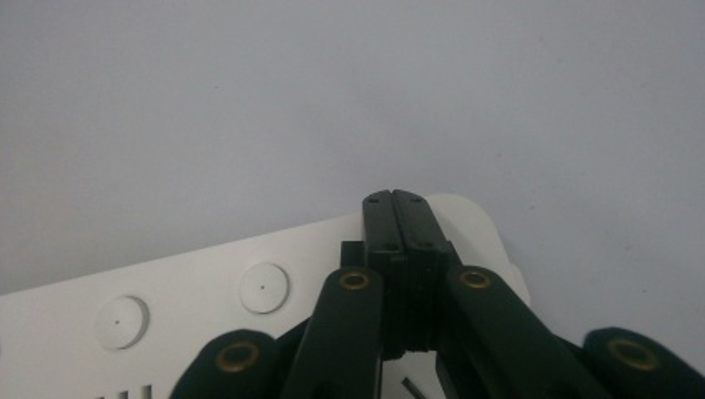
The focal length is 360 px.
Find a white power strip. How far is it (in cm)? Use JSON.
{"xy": [177, 293], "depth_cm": 10.8}
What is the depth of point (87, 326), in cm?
10.5
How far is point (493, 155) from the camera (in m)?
0.156
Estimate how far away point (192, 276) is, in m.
0.109
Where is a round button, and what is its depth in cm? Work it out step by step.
Position in the image: (265, 280)
Endpoints: (264, 263), (264, 313)
Size in the image = 313 - 263 = 50 px
Actual size ≈ 1.4 cm
Depth = focal length * actual size / size in the image = 360 * 1.4 / 50 = 10.1 cm
